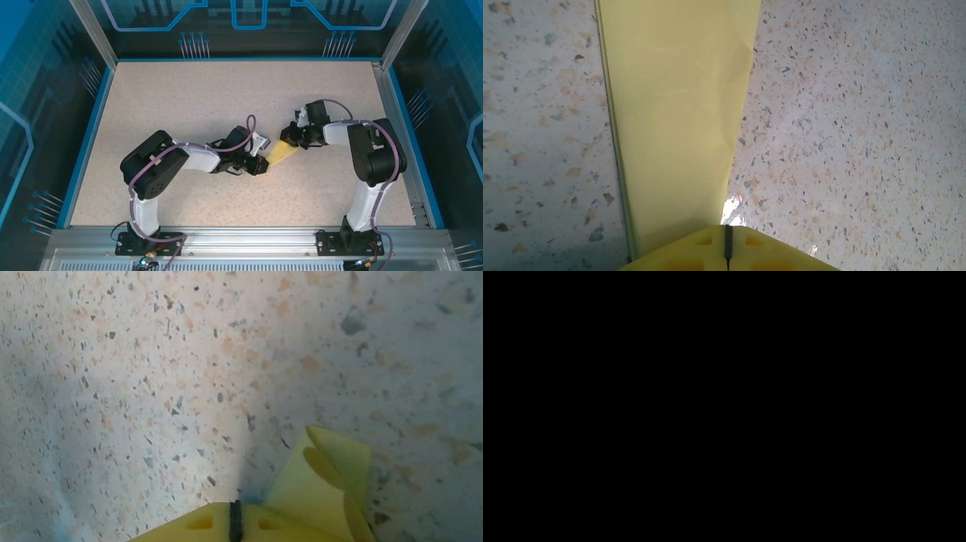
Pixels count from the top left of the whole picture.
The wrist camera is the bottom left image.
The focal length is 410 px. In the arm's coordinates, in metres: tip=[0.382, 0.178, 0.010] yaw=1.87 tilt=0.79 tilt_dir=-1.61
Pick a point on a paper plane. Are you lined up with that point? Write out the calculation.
Paper plane: pixel (326, 477)
Going straight down, the gripper lands at: (246, 519)
Gap right in the image ≈ 0.022 m
Gap up in the image ≈ 0.019 m
Image right, in the arm's axes = (cos(yaw), sin(yaw)) = (cos(1.87), sin(1.87)) = (-0.295, 0.956)
Image up, in the arm's axes = (-sin(yaw), cos(yaw)) = (-0.956, -0.295)
Move = gap right * image right + gap up * image up = 0.022 * (-0.295, 0.956) + 0.019 * (-0.956, -0.295) = (-0.025, 0.015) m
New position = tip + move = (0.382, 0.178) + (-0.025, 0.015) = (0.357, 0.193) m
Length of the move = sqrt((-0.025)^2 + 0.015^2) = 0.029 m
Lined up (within 0.02 m)? 0.029 >= 0.02, so no
